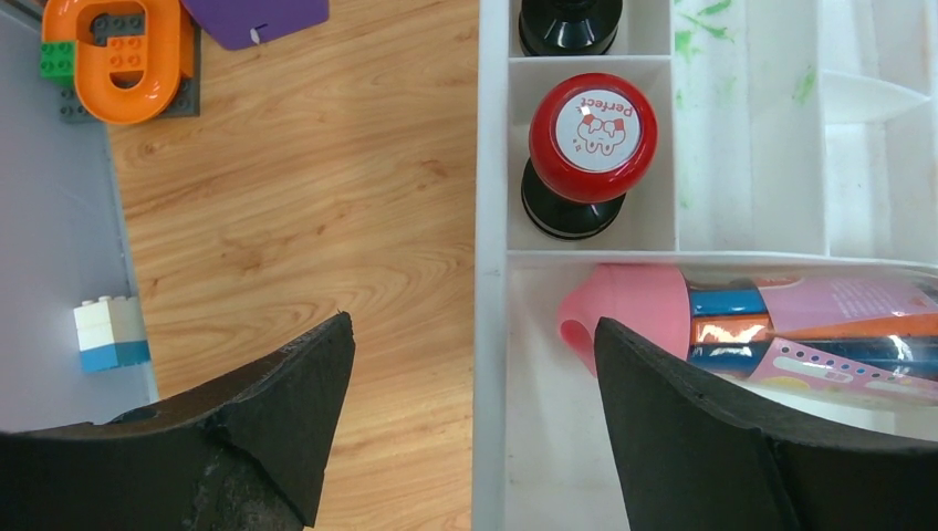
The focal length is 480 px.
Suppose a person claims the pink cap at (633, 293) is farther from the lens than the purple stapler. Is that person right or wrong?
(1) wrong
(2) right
(1)

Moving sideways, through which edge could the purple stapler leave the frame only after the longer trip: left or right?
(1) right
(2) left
(1)

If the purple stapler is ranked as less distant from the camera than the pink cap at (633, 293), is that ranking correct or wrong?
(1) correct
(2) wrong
(2)

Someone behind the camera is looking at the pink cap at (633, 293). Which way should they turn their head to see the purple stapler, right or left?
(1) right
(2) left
(2)

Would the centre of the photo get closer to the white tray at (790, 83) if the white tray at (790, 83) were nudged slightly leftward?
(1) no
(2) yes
(2)

